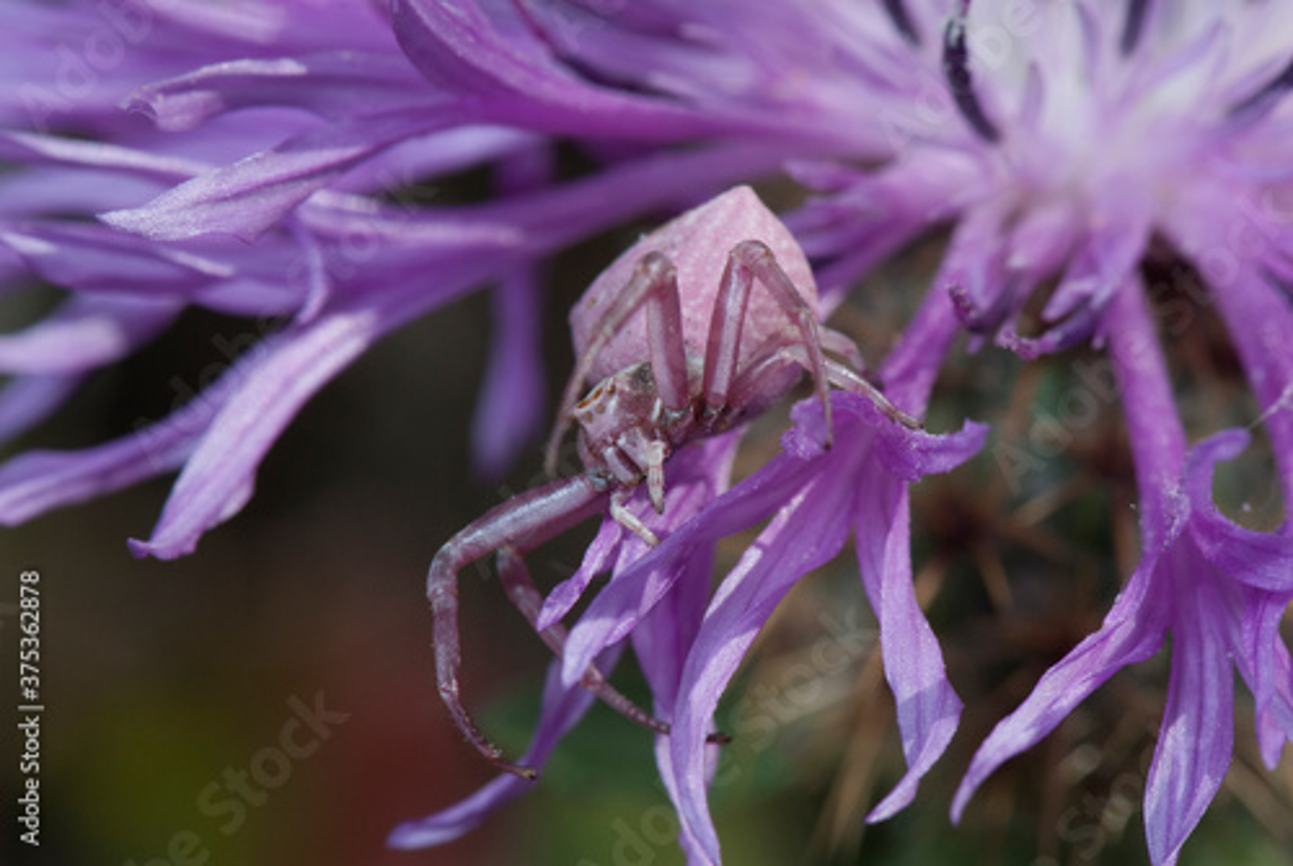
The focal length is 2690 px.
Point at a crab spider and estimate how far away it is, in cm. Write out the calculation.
Pixel: (655, 399)
Edge pixels: (443, 699), (784, 228)
Size in the image = √((784 − 443)² + (699 − 228)²) = 581 px
True size ≈ 1.2 cm
Depth = focal length × true size / size in the image = 2690 × 1.2 / 581 = 5.6 cm
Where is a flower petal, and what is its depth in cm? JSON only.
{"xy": [275, 179], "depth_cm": 5.5}
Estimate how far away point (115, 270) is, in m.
0.060
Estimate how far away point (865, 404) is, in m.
0.052
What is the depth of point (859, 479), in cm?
5.4
